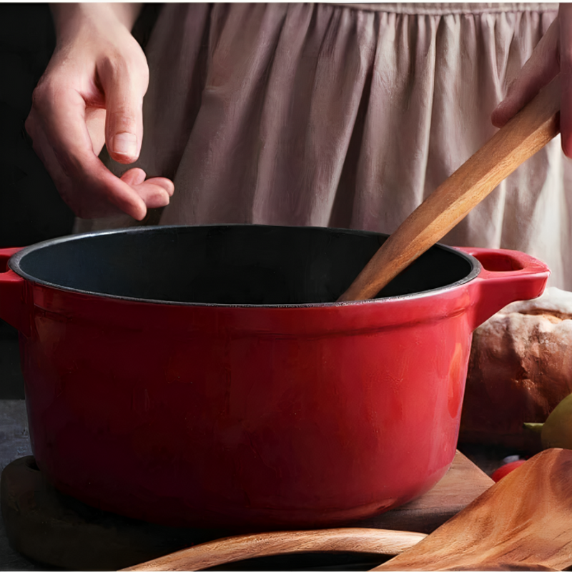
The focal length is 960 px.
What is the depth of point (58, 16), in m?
0.708
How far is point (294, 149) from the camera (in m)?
0.742
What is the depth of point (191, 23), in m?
0.727
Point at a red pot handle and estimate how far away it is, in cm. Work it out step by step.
Pixel: (504, 280)
Edge pixels: (473, 297), (543, 262)
Size in the image = √((543 - 473)² + (297 - 262)²) = 78 px
Real size ≈ 4.2 cm
Depth = focal length × real size / size in the image = 960 × 4.2 / 78 = 51.7 cm
